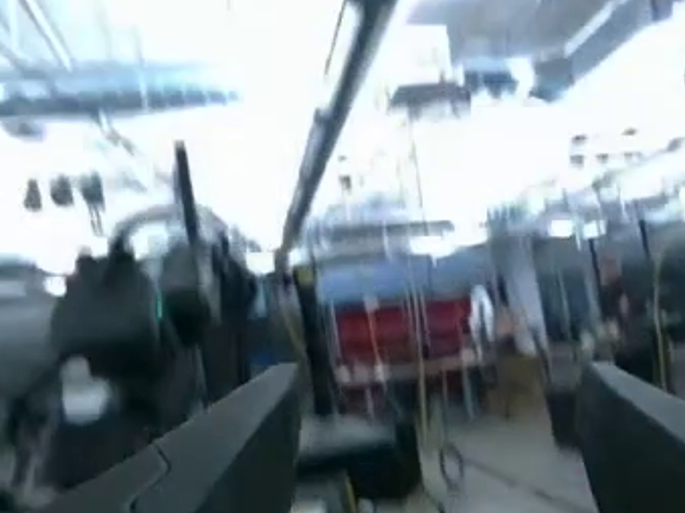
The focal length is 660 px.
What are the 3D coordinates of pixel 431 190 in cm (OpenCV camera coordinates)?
(71.9, -52.0, 519.5)

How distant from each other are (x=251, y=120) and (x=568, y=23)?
2325 mm

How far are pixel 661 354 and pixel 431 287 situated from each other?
186.2 cm

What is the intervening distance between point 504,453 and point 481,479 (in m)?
0.629

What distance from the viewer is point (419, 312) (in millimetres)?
5160

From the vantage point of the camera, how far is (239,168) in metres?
4.888

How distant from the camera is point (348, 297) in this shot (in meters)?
5.147

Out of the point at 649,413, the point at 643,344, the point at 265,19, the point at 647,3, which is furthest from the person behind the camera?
the point at 643,344

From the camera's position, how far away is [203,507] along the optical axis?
0.064m

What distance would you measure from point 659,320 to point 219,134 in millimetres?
3613

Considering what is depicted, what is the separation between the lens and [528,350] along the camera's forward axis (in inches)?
201.32

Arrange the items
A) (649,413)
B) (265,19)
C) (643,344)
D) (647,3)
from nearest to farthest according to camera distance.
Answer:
(649,413) < (265,19) < (647,3) < (643,344)

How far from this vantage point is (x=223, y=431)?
7.8 centimetres

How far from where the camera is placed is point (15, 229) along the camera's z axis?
4496mm

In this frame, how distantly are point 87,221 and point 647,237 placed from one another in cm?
416.9

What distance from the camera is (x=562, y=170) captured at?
5.167 meters

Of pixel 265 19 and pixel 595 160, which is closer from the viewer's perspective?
pixel 265 19

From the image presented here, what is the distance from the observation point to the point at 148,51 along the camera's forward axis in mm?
4118

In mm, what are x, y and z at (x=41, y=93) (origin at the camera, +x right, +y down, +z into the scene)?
(-1849, -999, 4149)

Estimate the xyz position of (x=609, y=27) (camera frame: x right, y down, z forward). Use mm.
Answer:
(1936, -1659, 4643)

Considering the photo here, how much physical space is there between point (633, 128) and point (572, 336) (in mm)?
1735

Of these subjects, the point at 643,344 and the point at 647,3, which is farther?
the point at 643,344

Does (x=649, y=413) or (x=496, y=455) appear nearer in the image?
(x=649, y=413)
